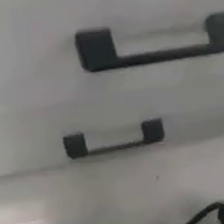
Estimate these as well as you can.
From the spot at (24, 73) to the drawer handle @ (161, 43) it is 10.0 cm.
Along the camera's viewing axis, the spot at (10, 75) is 32.7 cm out.
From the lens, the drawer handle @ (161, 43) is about 34.2 cm away.
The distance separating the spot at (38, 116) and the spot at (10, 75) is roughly 8.2 cm.
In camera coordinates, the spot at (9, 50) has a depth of 29.8 cm.
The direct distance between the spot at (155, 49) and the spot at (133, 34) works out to 3.3 cm.
